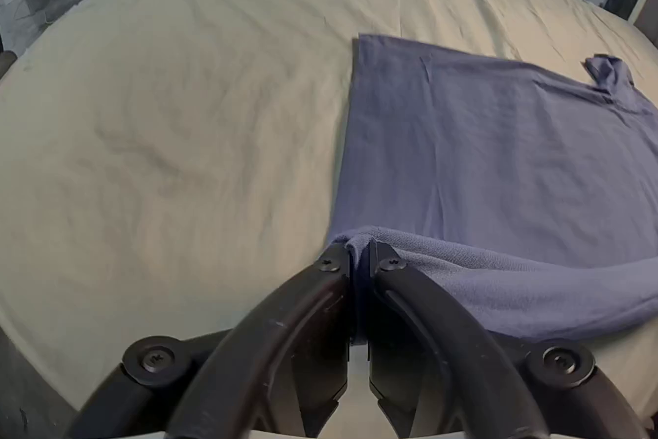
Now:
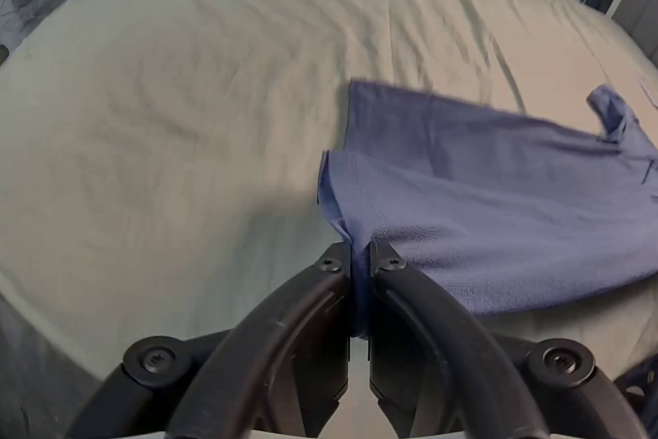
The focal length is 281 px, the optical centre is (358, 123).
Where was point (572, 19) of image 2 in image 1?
[595, 26]
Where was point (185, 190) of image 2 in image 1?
[164, 227]
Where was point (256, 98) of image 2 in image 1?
[246, 123]
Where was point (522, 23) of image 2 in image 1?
[545, 32]
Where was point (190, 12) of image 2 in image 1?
[187, 23]
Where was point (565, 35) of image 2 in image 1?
[589, 44]
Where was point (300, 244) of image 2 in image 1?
hidden
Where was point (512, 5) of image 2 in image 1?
[533, 11]
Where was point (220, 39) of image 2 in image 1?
[214, 54]
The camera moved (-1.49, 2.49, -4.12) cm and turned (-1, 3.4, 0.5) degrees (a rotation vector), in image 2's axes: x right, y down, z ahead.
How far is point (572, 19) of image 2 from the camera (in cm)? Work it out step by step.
Same point in image 1: (595, 26)
Lens distortion: too large to triangulate
Estimated depth ≈ 70.2 cm
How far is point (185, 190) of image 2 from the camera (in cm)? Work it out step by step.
Same point in image 1: (164, 227)
Lens distortion: too large to triangulate
Estimated depth ≈ 22.7 cm
